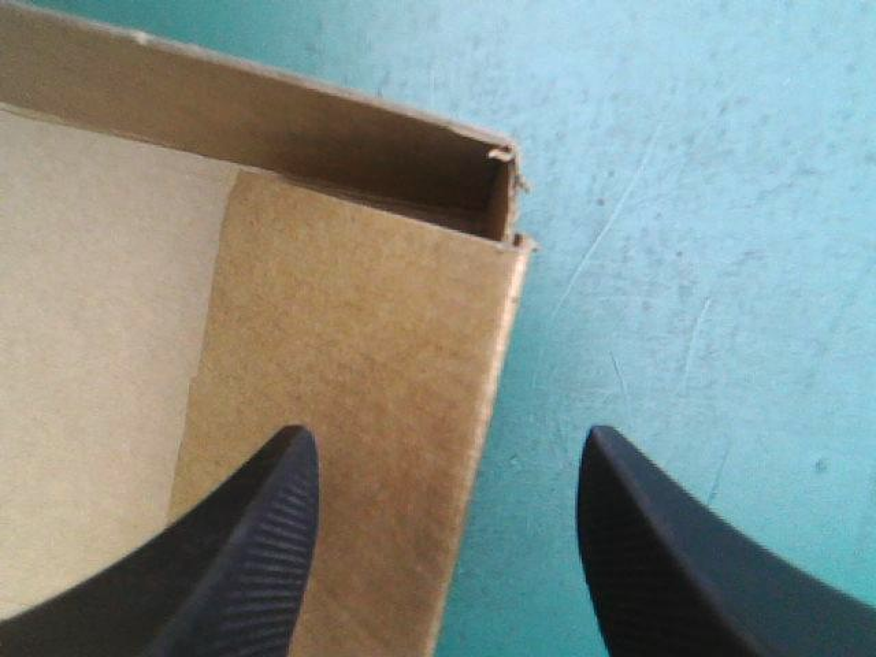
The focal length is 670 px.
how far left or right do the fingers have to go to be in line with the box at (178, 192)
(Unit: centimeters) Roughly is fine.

Left: 9 cm

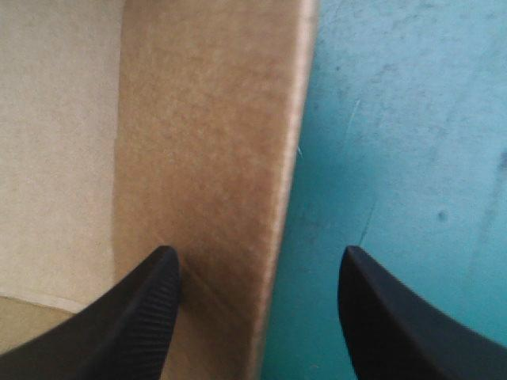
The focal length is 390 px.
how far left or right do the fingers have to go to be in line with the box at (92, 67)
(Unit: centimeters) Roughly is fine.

Left: 8 cm

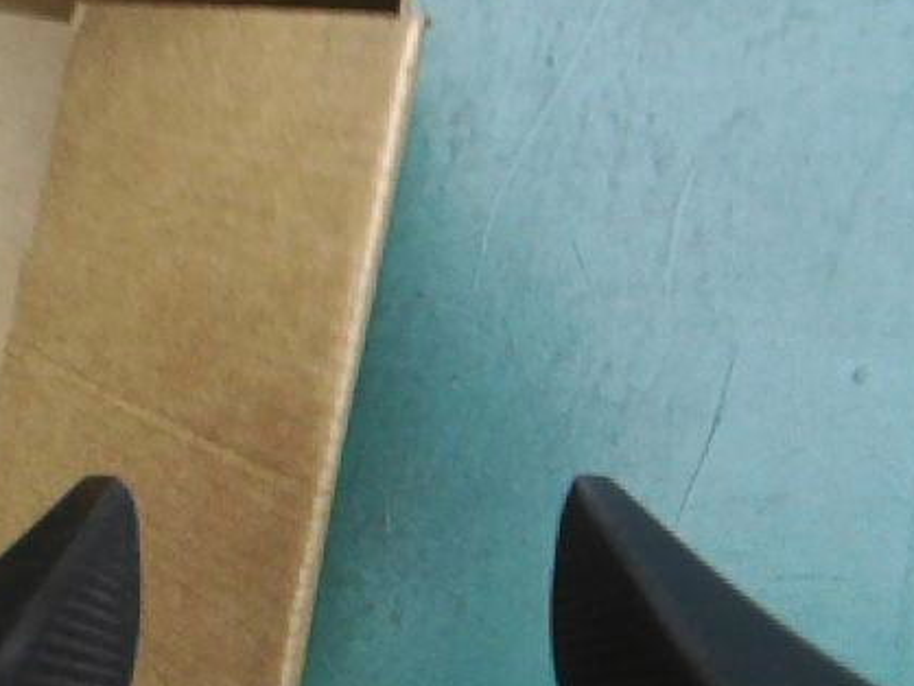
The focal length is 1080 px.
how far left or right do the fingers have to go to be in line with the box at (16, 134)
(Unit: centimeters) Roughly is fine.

Left: 9 cm

